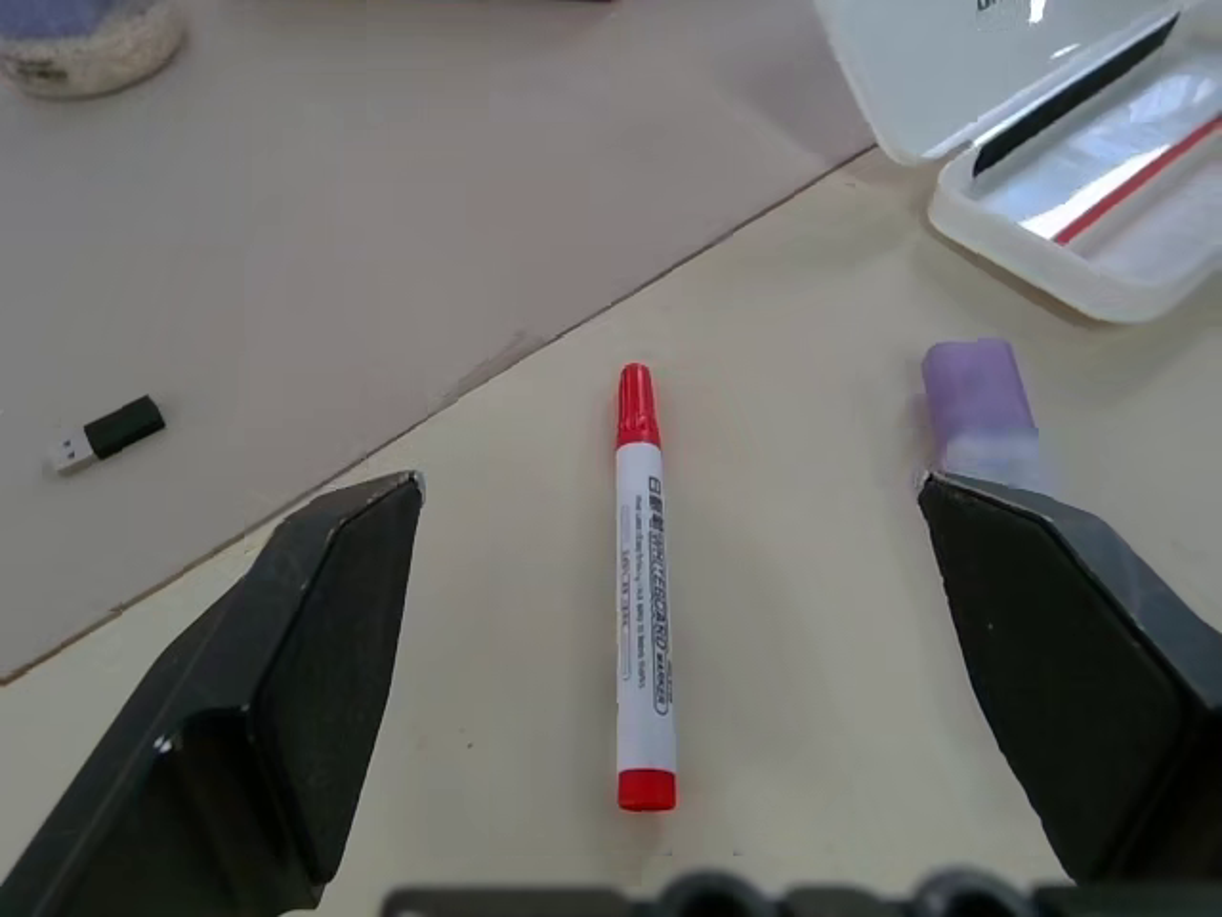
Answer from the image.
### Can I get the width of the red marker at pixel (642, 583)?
Best guess: 0.013 m.

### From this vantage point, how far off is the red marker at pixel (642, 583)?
It's about 0.199 m away.

